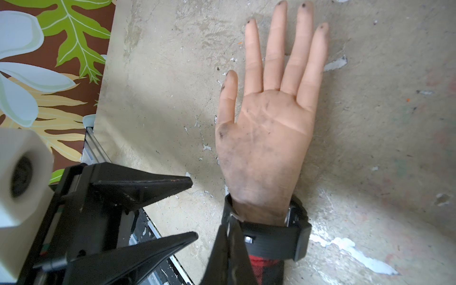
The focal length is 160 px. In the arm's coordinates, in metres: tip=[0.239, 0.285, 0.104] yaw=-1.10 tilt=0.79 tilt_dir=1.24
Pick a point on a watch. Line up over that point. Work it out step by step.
Watch: at (276, 239)
Where the gripper would land: (256, 213)
Offset right in the picture ~ 0.017 m
Offset up in the picture ~ -0.013 m
Picture right, in the arm's axes = (cos(yaw), sin(yaw)) = (cos(-1.10), sin(-1.10)) = (0.454, -0.891)
Picture up, in the arm's axes = (-sin(yaw), cos(yaw)) = (0.891, 0.454)
Move = offset right * picture right + offset up * picture up = 0.017 * (0.454, -0.891) + (-0.013) * (0.891, 0.454) = (-0.004, -0.021) m
Target = tip + move = (0.239, 0.285) + (-0.004, -0.021) = (0.235, 0.264) m
Distance to move = sqrt((-0.004)**2 + (-0.021)**2) = 0.021 m
Lined up before moving (within 0.02 m)? 0.021 >= 0.02, so no
